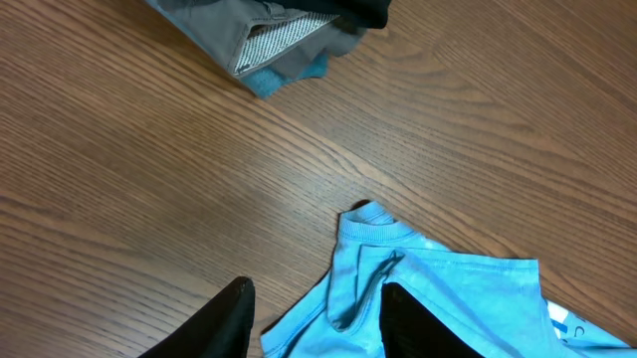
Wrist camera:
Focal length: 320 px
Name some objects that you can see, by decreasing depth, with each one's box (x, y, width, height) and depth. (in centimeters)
- light blue shirt: [262, 202, 375, 156]; 32.5 cm
- gray folded clothing: [149, 0, 188, 78]; 17.2 cm

